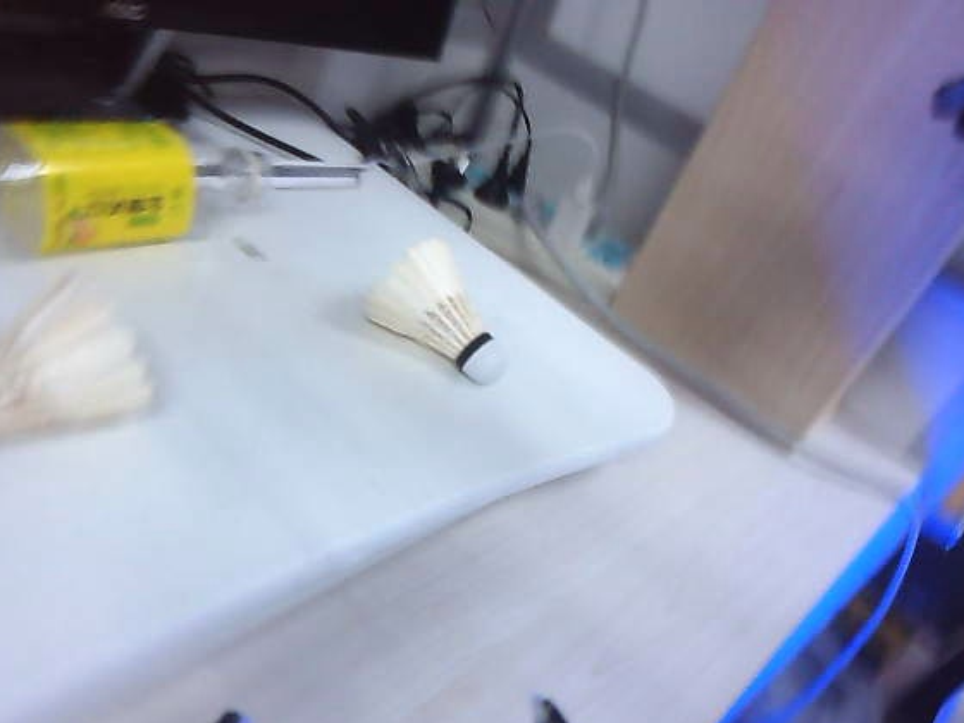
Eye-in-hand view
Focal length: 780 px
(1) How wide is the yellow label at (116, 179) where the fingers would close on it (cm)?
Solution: 8.0 cm
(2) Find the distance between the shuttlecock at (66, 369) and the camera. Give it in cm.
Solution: 30.1 cm
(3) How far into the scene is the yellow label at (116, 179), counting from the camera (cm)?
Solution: 40.8 cm
